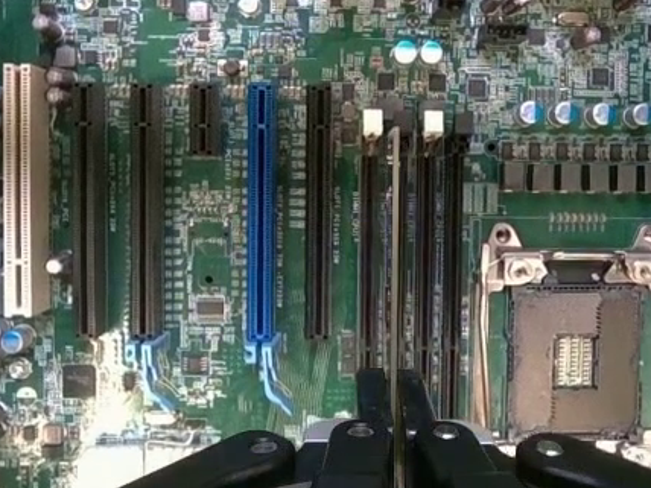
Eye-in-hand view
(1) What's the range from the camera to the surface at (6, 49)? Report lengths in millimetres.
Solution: 212 mm.
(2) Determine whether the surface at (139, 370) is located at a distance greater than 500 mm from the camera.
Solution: Nope.
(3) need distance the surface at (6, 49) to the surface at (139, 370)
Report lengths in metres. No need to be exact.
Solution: 0.12 m.
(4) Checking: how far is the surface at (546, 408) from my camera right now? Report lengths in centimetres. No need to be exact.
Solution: 22 cm.
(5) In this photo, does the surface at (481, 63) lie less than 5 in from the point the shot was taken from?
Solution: Nope.
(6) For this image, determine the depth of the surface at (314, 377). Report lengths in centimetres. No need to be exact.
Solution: 22 cm.
